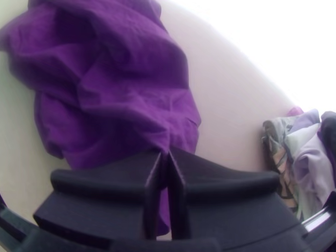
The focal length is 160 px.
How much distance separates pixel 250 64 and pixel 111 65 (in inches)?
12.91

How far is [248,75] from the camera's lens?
31.2 centimetres

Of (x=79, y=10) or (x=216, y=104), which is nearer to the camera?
(x=79, y=10)

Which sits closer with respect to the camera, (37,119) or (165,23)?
(37,119)

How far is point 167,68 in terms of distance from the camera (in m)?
0.160

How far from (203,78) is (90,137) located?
0.671ft

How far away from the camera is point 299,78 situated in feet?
1.431

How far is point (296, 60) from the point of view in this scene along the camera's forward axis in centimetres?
40.7

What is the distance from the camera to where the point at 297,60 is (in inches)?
15.99

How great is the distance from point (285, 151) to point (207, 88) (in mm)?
177

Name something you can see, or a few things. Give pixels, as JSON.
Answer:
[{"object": "shirt", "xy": [118, 107]}]

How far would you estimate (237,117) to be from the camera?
0.257 metres

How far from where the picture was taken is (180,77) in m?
0.166

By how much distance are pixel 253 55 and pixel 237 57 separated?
85 mm

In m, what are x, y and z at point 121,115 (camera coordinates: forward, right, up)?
(0.113, -0.033, 0.007)

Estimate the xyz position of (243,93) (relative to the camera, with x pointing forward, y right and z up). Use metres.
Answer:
(0.284, 0.147, 0.060)

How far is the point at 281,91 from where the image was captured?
347 mm

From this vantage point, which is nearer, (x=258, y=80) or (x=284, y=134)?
(x=284, y=134)
